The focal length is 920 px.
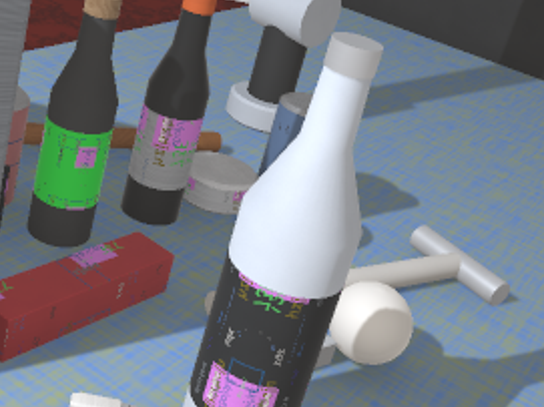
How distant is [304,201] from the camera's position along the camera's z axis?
21.56 inches

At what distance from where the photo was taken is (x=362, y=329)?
0.759 m

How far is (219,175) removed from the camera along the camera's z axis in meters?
0.965

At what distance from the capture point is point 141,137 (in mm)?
875

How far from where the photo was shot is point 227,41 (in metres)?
1.520

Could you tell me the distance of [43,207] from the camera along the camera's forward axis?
0.807 m

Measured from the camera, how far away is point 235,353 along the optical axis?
1.931 ft

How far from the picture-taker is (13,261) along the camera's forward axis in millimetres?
780

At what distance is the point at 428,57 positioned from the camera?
68.64 inches
